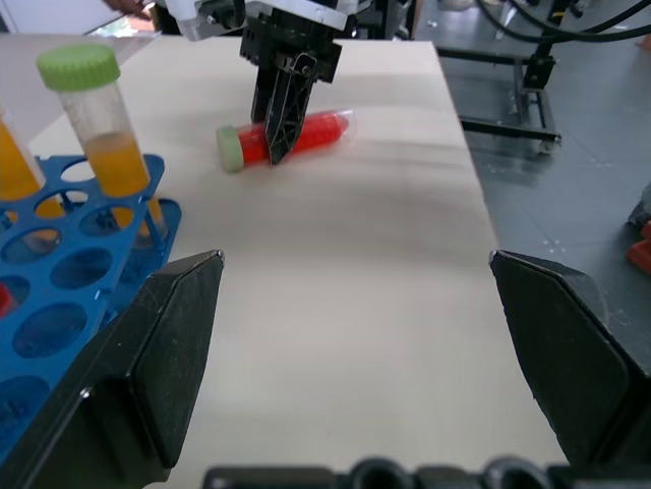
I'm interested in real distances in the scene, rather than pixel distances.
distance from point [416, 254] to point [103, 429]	22.4 cm
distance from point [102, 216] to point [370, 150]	21.9 cm
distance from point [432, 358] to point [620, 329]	14.7 cm
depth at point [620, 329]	6.4 cm
